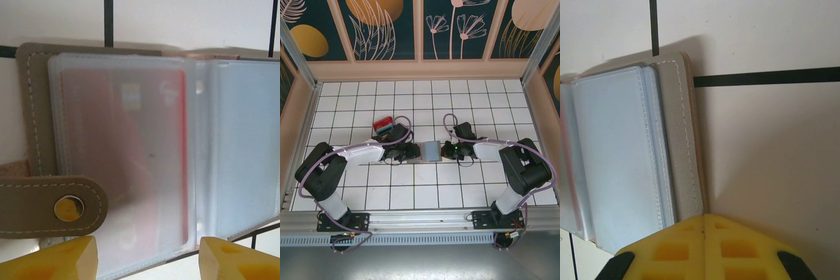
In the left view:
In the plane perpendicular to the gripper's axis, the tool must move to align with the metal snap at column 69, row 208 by 2.5cm left and 2.1cm up.
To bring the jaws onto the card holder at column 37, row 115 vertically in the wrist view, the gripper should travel 4.5cm up.
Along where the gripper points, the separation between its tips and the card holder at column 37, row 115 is 1.9cm.
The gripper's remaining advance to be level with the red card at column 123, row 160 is 2.6cm.
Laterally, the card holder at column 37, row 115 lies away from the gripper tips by 4.0cm left.
